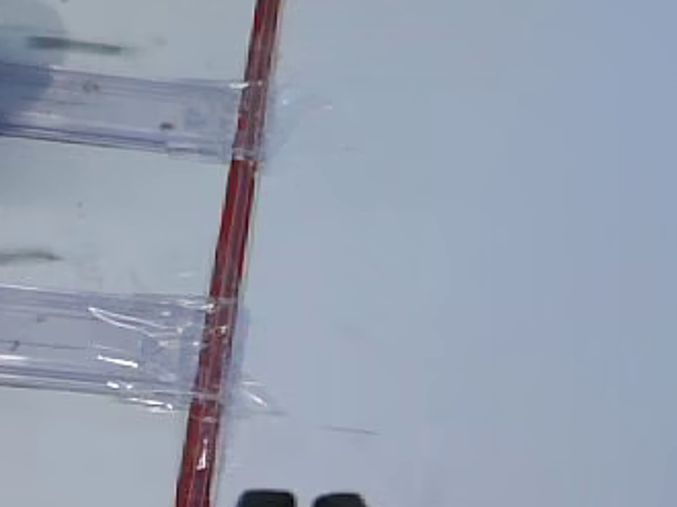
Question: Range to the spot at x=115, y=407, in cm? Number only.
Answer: 31.3

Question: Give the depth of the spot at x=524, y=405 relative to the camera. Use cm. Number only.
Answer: 33.0

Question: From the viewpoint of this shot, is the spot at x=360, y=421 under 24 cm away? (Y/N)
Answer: N

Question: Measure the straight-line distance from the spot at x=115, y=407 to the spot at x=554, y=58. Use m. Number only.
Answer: 0.247

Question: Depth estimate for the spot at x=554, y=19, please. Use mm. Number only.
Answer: 458

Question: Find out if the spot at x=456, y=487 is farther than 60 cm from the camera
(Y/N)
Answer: N

